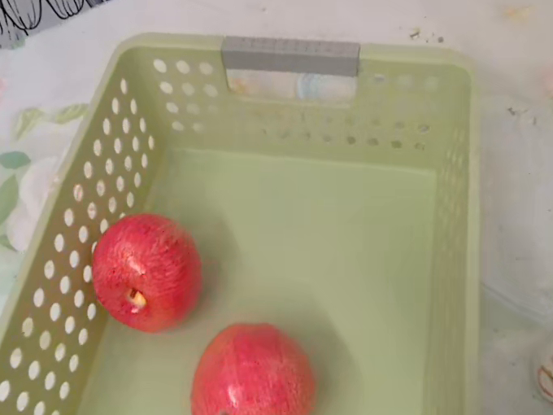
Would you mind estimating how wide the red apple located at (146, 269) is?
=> 0.057 meters
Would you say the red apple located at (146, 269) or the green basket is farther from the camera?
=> The green basket
